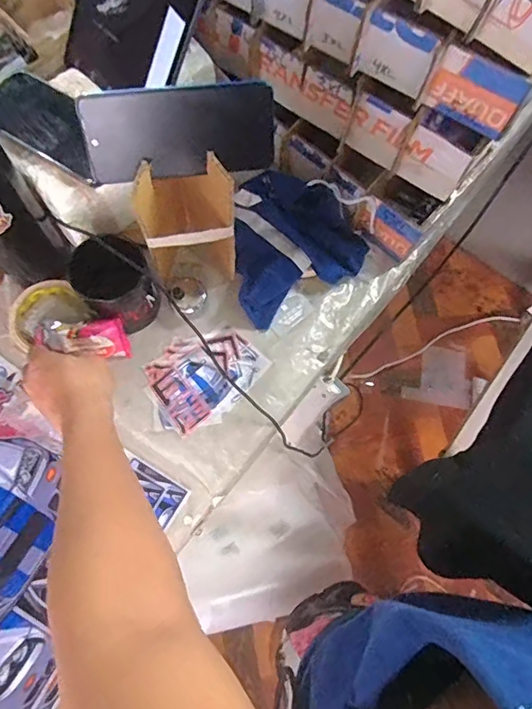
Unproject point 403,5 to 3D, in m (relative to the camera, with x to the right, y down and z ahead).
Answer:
(0.129, -0.328, 0.480)

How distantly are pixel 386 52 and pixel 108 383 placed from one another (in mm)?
424

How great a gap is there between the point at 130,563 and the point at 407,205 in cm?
53.9

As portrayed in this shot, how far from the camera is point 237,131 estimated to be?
18.39 inches

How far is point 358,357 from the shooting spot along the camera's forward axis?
4.609ft

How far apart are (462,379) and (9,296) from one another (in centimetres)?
117.3

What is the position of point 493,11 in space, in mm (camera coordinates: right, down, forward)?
(190, -287, 427)

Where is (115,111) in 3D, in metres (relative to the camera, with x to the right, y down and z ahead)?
(-0.132, -0.212, 0.446)

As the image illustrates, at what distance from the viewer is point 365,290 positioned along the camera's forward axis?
2.116 feet

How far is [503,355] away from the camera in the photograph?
143.5 centimetres

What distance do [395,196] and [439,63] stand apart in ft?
0.617

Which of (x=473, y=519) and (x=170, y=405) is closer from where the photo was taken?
(x=473, y=519)

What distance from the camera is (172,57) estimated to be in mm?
529

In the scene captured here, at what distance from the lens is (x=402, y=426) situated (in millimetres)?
1377

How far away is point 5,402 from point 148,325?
185 millimetres

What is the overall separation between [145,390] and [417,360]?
1004mm

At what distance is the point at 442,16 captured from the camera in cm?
46.1

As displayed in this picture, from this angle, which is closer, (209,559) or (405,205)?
(405,205)

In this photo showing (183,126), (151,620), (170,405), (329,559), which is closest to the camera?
(151,620)

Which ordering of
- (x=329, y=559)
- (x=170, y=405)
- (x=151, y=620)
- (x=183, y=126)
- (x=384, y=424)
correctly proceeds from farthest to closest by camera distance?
(x=384, y=424)
(x=329, y=559)
(x=170, y=405)
(x=183, y=126)
(x=151, y=620)

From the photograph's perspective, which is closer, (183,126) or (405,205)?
(183,126)

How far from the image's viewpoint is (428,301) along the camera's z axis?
154.5cm

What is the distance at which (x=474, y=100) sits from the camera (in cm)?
49.7
